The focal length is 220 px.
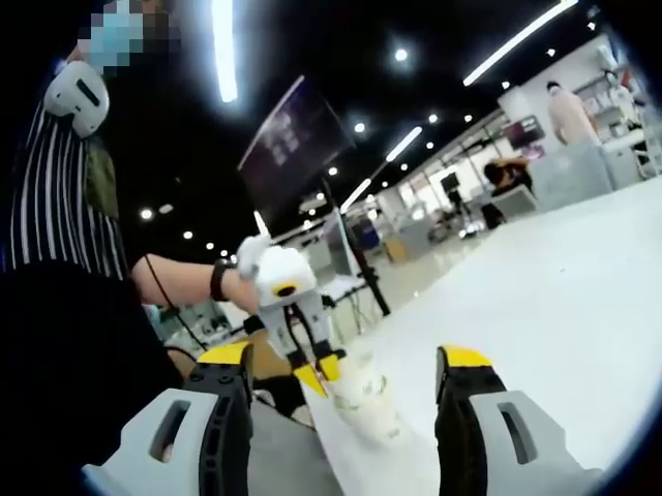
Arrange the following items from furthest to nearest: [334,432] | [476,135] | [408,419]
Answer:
[476,135]
[334,432]
[408,419]

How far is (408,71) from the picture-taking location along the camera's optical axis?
7.723ft

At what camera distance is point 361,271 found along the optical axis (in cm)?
84.9

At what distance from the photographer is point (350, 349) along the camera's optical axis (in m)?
0.583

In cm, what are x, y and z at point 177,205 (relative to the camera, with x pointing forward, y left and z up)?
(286.1, 277.2, 77.9)

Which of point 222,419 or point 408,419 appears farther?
point 408,419

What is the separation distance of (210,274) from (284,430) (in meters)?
0.293

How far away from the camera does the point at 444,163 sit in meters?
5.285

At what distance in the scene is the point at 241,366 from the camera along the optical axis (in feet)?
0.286

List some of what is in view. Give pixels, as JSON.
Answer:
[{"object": "white table", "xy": [539, 289]}]

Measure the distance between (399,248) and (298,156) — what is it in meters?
4.977

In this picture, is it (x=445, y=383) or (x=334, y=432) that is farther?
(x=334, y=432)

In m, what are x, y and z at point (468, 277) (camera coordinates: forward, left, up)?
(0.644, -0.417, -0.087)

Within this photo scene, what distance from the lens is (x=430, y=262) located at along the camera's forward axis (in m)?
4.382

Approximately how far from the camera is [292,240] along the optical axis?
550.0 centimetres

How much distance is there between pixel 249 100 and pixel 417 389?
2710 millimetres

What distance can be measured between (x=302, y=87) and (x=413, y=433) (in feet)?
2.964

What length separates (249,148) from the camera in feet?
2.768
